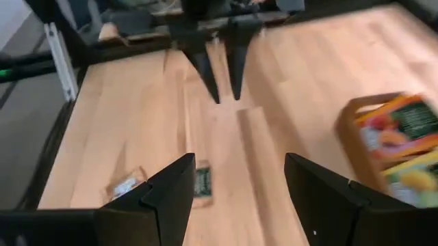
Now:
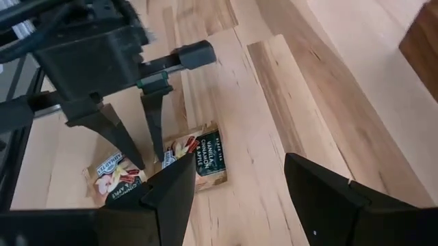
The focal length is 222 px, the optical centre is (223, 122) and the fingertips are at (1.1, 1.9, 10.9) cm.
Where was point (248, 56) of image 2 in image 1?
[236, 119]
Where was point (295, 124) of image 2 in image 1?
[262, 172]
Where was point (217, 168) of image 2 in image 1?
[206, 194]
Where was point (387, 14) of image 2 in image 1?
[329, 101]
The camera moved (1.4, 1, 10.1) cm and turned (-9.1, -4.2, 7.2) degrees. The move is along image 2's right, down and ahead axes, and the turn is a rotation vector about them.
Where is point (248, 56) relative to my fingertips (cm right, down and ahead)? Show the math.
Same point in image 1: (236, 119)
Lens distortion: small
Without the rotation = (236, 119) rotated by (9.1, 4.2, -7.2) degrees = (250, 81)
Disparity in y = 81 − 56 = 25 px
Pixels from centre = 81 − 122 = -41 px
Depth = (focal length × move down − pixels from centre × move ahead) ÷ disparity = (222 × 1 − (-41) × 10.1) ÷ 25 = (222 − (-414.1)) ÷ 25 = 636.1 ÷ 25 = 25.4 cm
Right of the camera = (x − centre x) × depth ÷ focal length = (248 − 223) × 25.4 ÷ 222 = 2.9 cm
Down from the camera = (y − centre y) × depth ÷ focal length = (56 − 122) × 25.4 ÷ 222 = -7.6 cm
Offset = (right, down, depth) − fingertips = (2.9, -7.6, 25.4) − (1.1, 1.9, 10.9) = (1.8, -9.5, 14.5) cm
Would closing now pinch that exact spot? no
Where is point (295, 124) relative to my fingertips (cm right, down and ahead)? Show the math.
Same point in image 1: (262, 172)
Lens distortion: small
Without the rotation = (262, 172) rotated by (9.1, 4.2, -7.2) degrees = (282, 130)
Disparity in x = 282 − 295 = -13 px
Pixels from centre = 282 − 223 = 59 px
Depth = (focal length × move right − pixels from centre × move ahead) ÷ disparity = (222 × 1.4 − 59 × 10.1) ÷ (-13) = (310.8 − 595.9) ÷ (-13) = -285.1 ÷ (-13) = 21.9 cm
Right of the camera = (x − centre x) × depth ÷ focal length = (295 − 223) × 21.9 ÷ 222 = 7.1 cm
Down from the camera = (y − centre y) × depth ÷ focal length = (124 − 122) × 21.9 ÷ 222 = 0.2 cm
Offset = (right, down, depth) − fingertips = (7.1, 0.2, 21.9) − (1.1, 1.9, 10.9) = (6.0, -1.7, 11.0) cm
Would closing now pinch that exact spot? no
